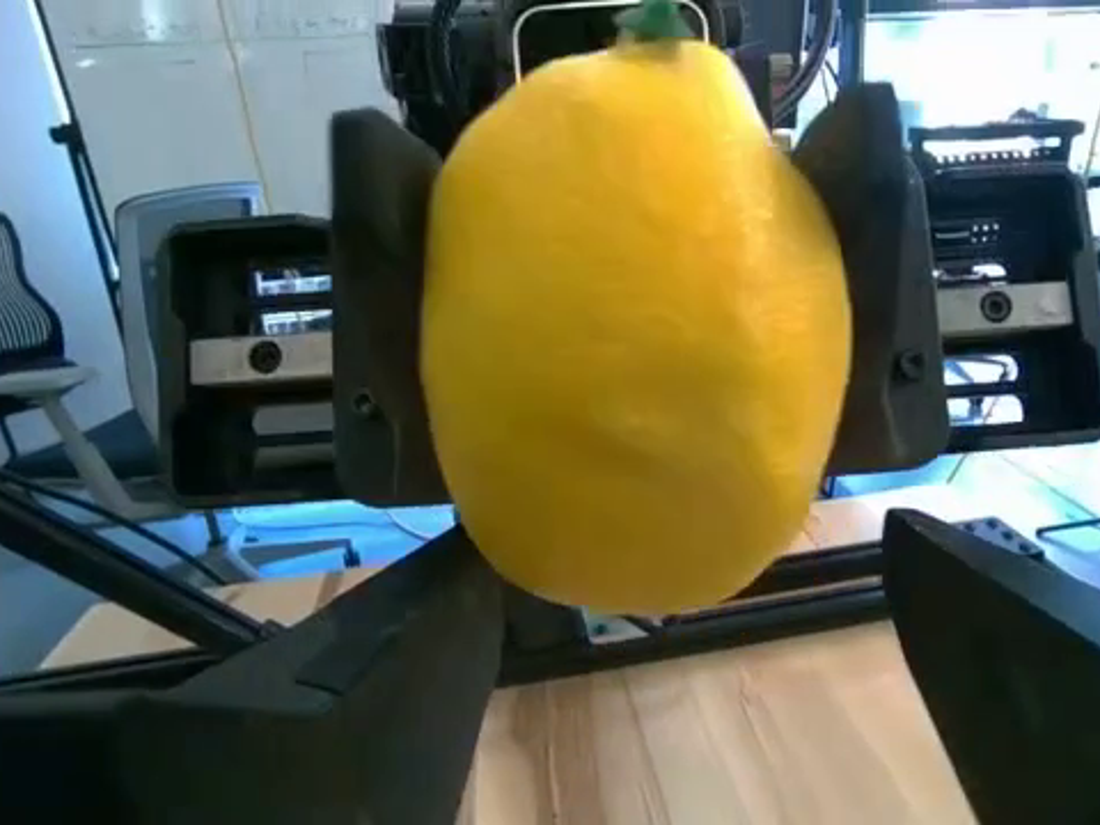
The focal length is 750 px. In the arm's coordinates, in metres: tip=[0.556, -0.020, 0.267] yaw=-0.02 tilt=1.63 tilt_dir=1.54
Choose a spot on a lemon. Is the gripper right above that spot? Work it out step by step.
Lemon: at (638, 301)
Where the gripper would land: below the image
Gap right in the image ≈ -0.009 m
Gap up in the image ≈ -0.029 m (as if seen from straight overhead; perspective puts the point's pixel above the landing spot)
Image right, in the arm's axes = (cos(yaw), sin(yaw)) = (cos(-0.02), sin(-0.02)) = (1.000, -0.020)
Image up, in the arm's axes = (-sin(yaw), cos(yaw)) = (0.020, 1.000)
Move = gap right × image right + gap up × image up = -0.009 × (1.000, -0.020) + (-0.029) × (0.020, 1.000) = (-0.010, -0.029) m
Target = tip + move = (0.556, -0.020) + (-0.010, -0.029) = (0.546, -0.049) m
Distance to move = √((-0.010)² + (-0.029)²) = 0.031 m
Lined up (within 0.02 m)? 0.031 ≥ 0.02, so no
